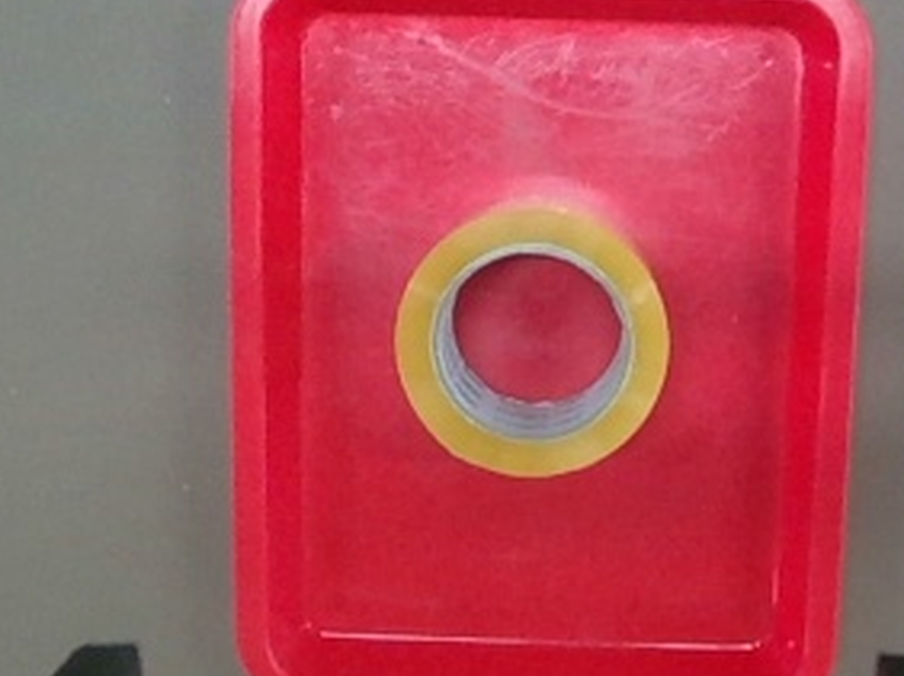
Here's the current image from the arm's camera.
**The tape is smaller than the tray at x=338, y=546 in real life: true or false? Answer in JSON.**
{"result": "true"}

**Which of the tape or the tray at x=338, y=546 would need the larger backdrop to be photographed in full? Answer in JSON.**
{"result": "the tray"}

